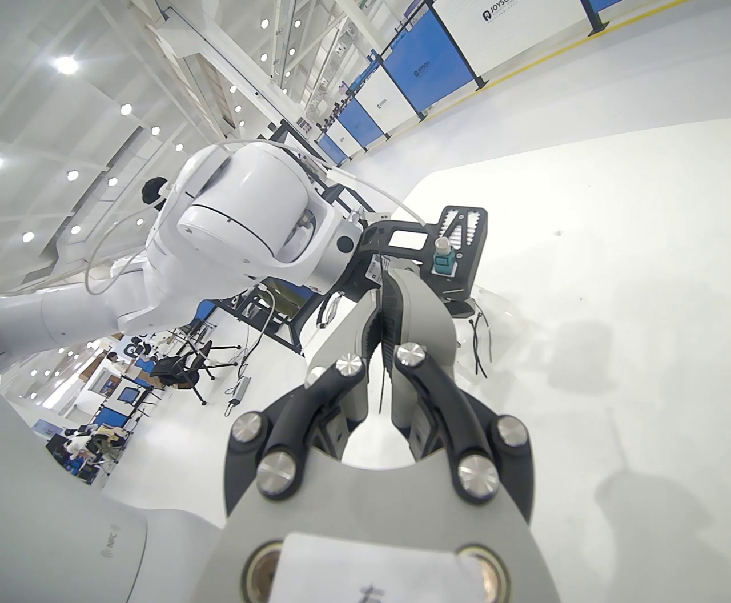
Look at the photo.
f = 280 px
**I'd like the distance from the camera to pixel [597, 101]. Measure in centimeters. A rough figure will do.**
159

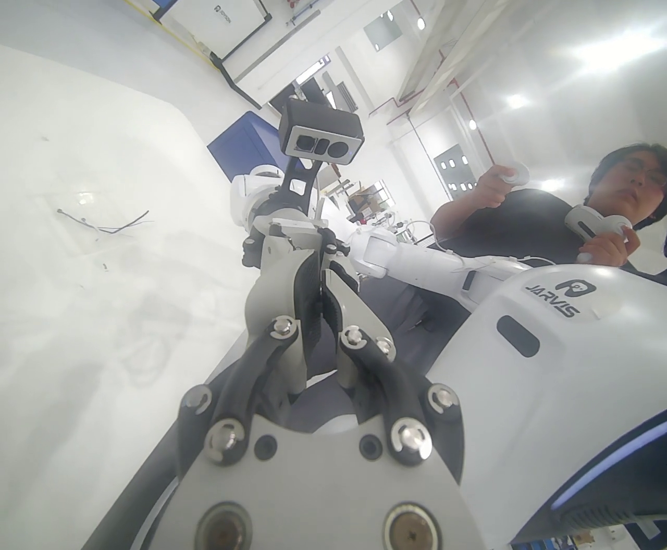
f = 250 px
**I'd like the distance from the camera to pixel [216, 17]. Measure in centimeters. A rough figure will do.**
292

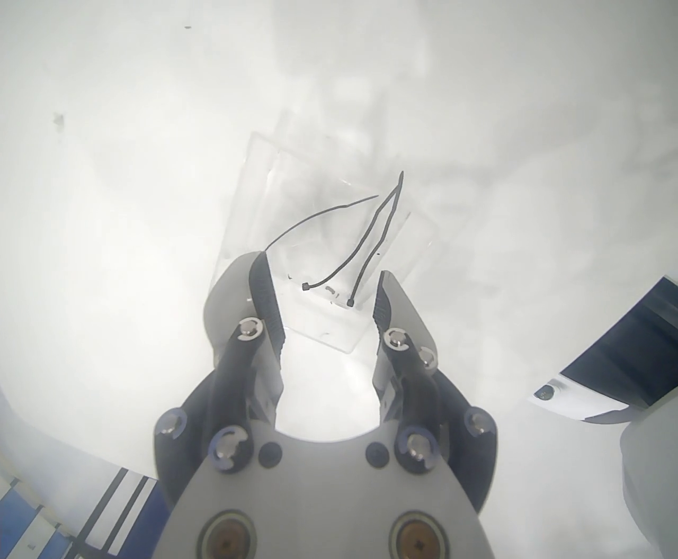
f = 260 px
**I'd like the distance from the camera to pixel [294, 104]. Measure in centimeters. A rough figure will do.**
13

